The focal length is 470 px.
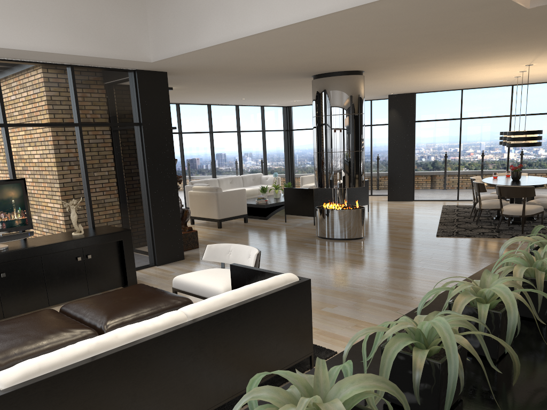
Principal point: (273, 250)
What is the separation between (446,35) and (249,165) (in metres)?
8.82

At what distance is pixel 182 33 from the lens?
17.6 feet

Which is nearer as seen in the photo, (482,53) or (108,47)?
(108,47)

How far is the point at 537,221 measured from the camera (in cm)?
876

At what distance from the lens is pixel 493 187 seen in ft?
38.5

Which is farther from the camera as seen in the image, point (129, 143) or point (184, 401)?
point (129, 143)

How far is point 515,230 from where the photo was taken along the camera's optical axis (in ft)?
26.5

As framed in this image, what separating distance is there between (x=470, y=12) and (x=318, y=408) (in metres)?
4.44

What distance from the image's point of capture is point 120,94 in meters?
6.31

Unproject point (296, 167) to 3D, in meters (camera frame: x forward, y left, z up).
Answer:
(14.75, -0.71, 2.58)

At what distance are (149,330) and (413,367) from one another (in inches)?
68.1

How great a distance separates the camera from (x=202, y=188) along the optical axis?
1003 centimetres

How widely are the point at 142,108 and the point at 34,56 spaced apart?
60.8 inches

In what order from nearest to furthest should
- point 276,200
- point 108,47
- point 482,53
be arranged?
point 108,47, point 482,53, point 276,200

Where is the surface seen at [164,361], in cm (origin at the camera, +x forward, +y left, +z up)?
(248, 58, -59)

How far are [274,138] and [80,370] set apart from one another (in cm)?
1266

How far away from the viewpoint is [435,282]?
5.55m

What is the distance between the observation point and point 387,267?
246 inches

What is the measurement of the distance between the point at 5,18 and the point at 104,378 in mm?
4204

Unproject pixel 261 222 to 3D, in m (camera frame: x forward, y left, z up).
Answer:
(10.25, 0.26, 0.59)

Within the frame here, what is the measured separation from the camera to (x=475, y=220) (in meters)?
9.23

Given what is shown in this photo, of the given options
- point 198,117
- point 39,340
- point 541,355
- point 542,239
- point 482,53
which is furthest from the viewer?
point 198,117

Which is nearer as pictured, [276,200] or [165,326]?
[165,326]
